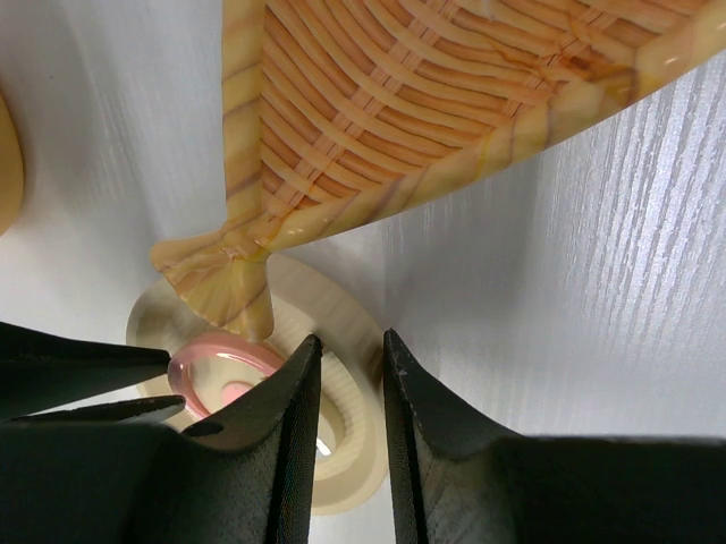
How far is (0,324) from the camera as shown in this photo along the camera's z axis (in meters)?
0.123

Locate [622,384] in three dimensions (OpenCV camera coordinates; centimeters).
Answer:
(7.6, 3.2, 12.9)

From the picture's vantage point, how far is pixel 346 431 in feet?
0.523

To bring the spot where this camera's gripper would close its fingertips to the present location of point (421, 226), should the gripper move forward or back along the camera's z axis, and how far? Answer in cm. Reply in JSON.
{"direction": "back", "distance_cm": 1.9}

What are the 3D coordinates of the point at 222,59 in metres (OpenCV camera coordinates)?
(-0.027, -0.042, 0.085)

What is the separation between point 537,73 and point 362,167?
1.45 inches

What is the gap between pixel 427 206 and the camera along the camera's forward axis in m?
0.127

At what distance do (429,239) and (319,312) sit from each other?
0.042m

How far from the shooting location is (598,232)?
4.47 inches

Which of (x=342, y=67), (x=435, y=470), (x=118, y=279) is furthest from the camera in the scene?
(x=118, y=279)

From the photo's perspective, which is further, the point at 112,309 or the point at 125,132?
the point at 112,309

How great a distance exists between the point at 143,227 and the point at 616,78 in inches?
6.41

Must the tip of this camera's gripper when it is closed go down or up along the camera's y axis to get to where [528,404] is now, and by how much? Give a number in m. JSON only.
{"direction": "down", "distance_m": 0.022}

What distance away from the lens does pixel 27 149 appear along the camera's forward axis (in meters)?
0.176

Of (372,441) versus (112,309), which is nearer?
(372,441)

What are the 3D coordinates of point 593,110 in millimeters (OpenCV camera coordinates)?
(38, -27, 73)

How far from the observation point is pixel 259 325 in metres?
0.095

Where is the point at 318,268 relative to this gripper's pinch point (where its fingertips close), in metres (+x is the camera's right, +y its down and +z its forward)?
(-0.011, -0.023, 0.002)

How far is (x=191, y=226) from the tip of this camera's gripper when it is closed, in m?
0.072

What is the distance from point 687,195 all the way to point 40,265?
0.832ft

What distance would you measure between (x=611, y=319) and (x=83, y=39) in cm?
18.5

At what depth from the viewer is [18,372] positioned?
4.79 inches

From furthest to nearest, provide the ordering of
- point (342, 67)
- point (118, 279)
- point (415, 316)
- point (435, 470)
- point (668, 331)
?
point (118, 279) → point (415, 316) → point (668, 331) → point (342, 67) → point (435, 470)

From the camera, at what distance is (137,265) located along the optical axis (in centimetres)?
18.3

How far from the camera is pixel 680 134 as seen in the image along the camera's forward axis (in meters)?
0.098

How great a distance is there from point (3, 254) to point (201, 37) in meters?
0.166

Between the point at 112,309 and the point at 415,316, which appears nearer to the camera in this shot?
the point at 415,316
